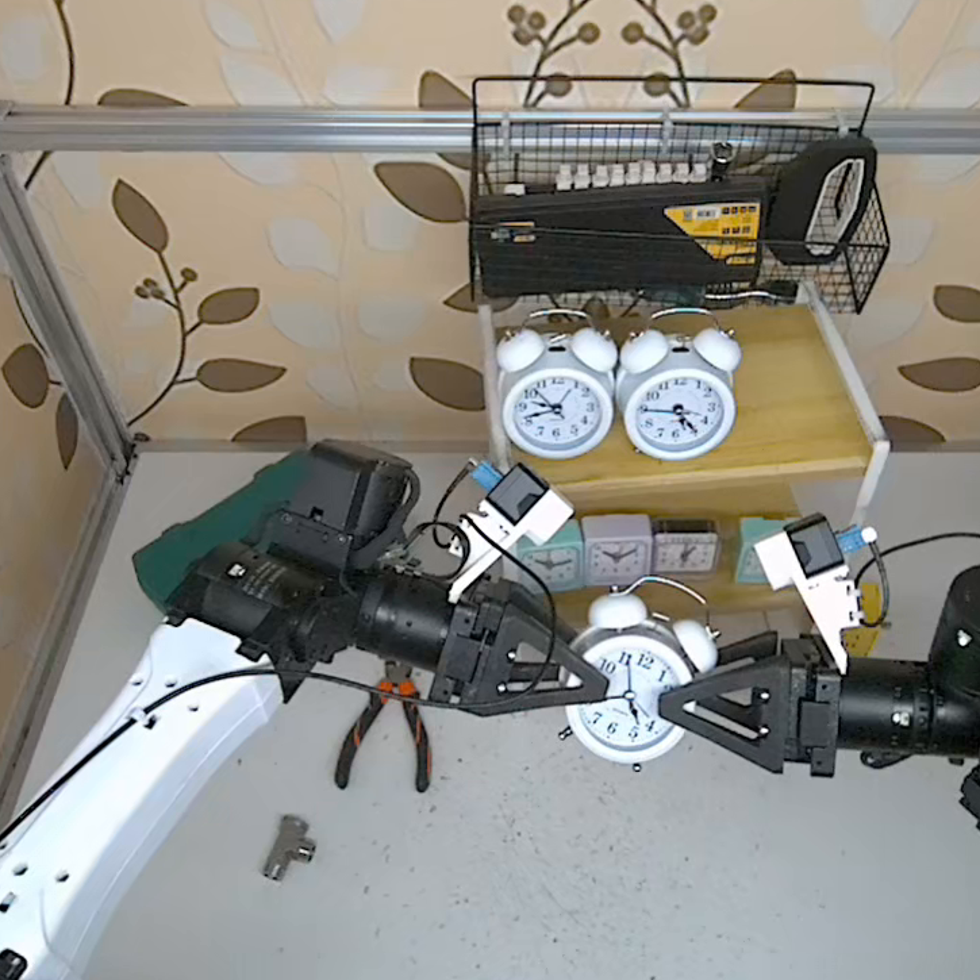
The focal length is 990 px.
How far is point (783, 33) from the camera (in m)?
0.883
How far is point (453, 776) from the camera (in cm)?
95.7
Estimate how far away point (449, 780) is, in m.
0.955
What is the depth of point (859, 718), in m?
0.582
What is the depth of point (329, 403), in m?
1.216
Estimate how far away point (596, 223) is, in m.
0.843
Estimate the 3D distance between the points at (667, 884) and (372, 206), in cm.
71.7
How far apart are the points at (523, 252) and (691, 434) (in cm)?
23.6
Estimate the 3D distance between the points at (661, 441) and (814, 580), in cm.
19.5
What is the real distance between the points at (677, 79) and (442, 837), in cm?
73.1
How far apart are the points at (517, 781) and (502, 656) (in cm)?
40.5
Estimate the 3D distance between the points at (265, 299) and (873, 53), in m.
0.659
